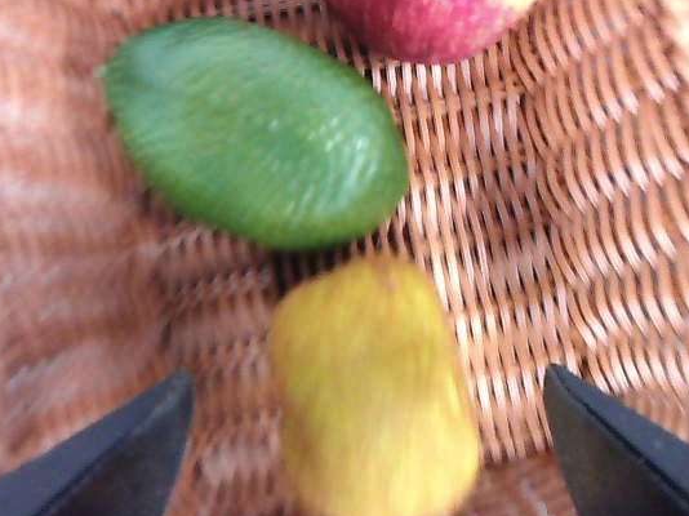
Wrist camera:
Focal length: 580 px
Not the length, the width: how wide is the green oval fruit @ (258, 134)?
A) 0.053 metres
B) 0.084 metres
A
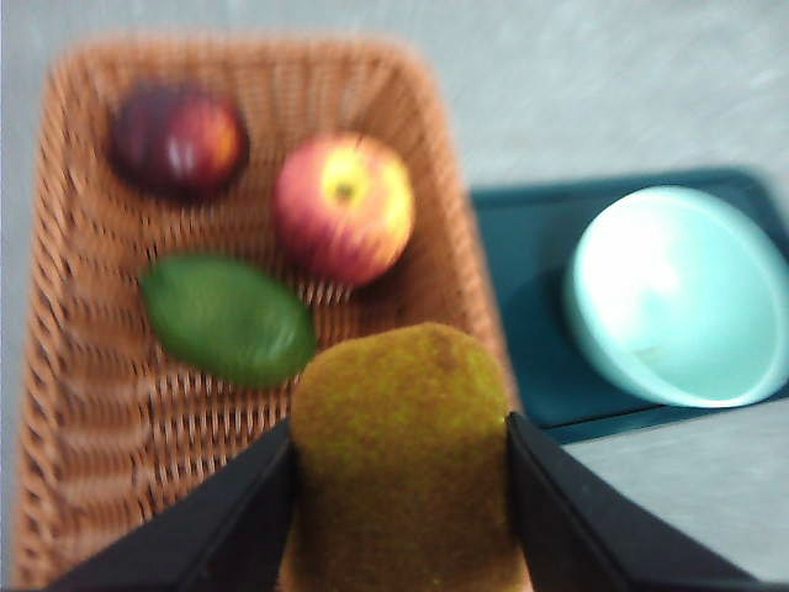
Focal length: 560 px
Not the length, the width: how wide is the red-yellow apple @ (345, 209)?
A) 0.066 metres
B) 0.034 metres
A
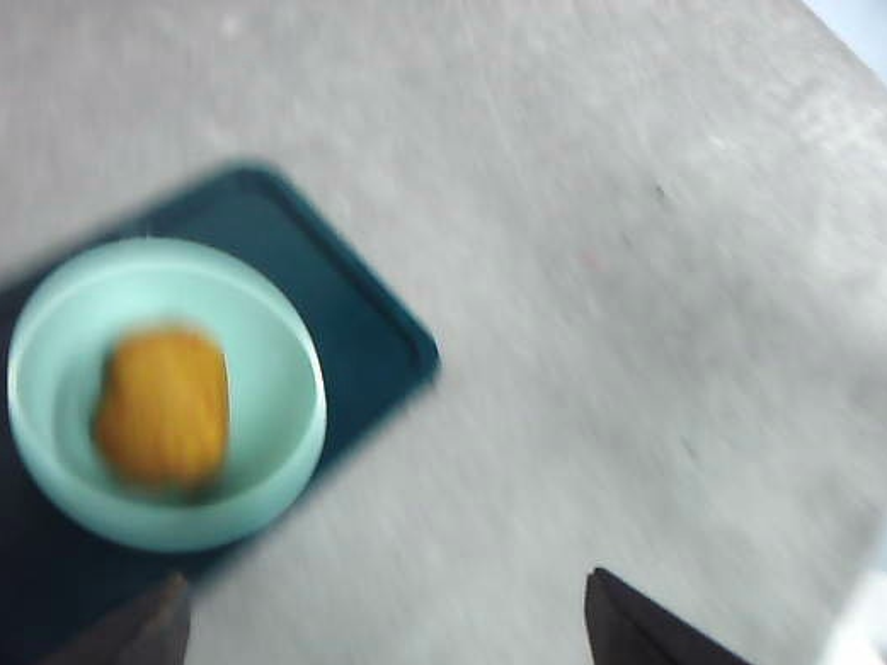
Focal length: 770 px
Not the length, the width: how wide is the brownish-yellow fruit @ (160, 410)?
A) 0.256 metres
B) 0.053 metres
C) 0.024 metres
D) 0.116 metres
B
